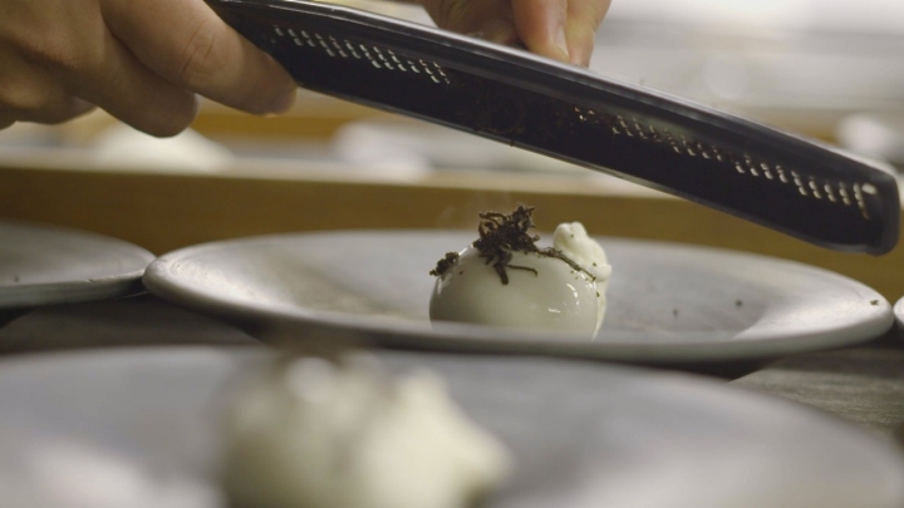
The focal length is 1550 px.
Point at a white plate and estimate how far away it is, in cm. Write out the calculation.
Position in the image: (632, 331)
Edge pixels: (145, 276), (888, 316)
Size in pixels = sqrt((888 - 145)**2 + (316 - 276)**2) = 744 px
Real size ~ 23.5 cm
Depth = focal length * real size / size in pixels = 1550 * 23.5 / 744 = 49.0 cm
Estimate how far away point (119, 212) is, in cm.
65.4
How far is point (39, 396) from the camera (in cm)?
31.1
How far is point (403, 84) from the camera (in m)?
0.455
